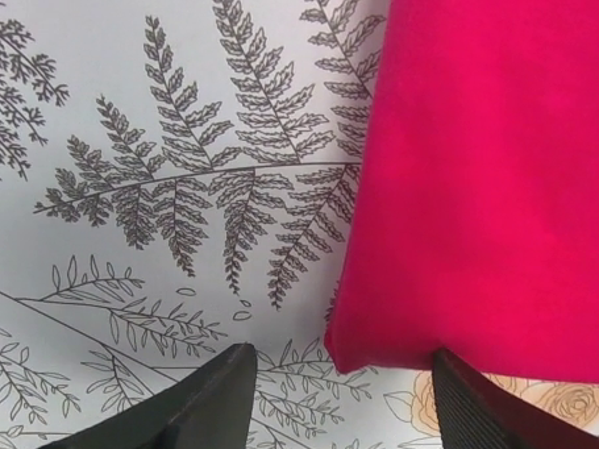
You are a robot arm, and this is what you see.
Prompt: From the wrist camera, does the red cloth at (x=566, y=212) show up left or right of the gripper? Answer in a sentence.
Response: For alignment with the red cloth at (x=566, y=212), the direction of travel is right.

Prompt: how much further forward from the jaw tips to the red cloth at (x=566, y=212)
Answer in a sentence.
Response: Looking down the gripper's axis, the fingertips are behind the red cloth at (x=566, y=212) by 2.1 cm.

